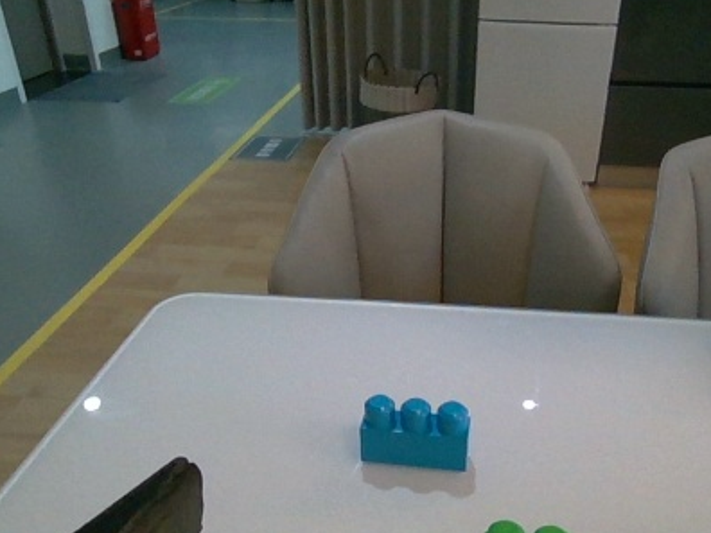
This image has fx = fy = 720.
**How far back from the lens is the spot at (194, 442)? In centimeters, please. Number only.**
68.5

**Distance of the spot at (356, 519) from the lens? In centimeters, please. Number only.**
58.1

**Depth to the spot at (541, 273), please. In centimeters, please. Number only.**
99.7

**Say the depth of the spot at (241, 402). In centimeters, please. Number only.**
73.8

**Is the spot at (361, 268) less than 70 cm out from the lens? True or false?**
False

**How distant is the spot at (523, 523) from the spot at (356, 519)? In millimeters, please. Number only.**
138

